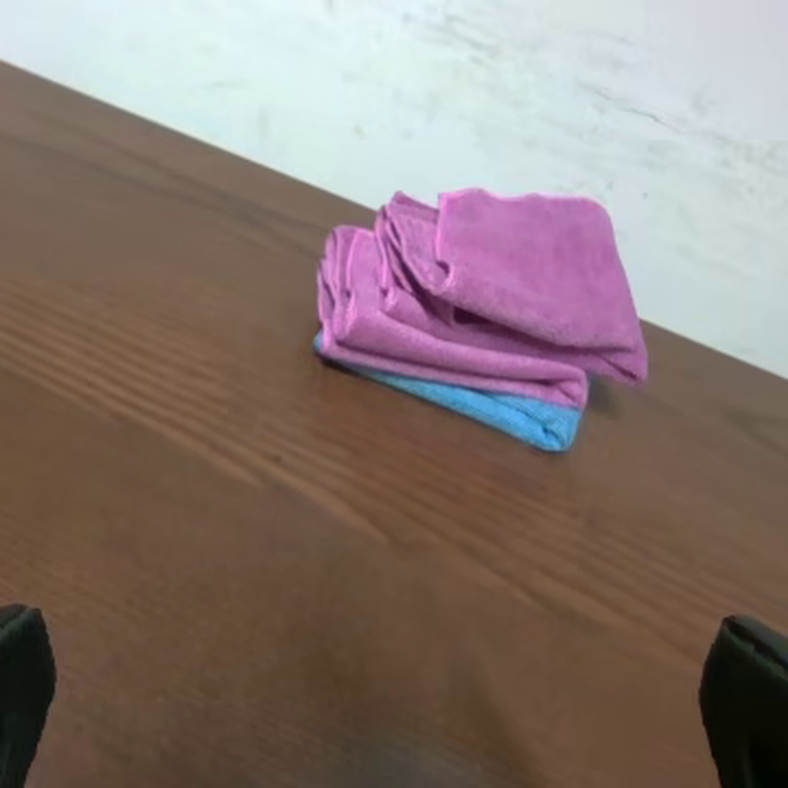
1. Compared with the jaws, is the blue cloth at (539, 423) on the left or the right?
Right
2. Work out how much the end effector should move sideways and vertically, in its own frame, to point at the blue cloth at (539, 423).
Right: 9.4 centimeters, then down: 11.9 centimeters
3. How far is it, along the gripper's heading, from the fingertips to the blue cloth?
About 28.4 centimeters
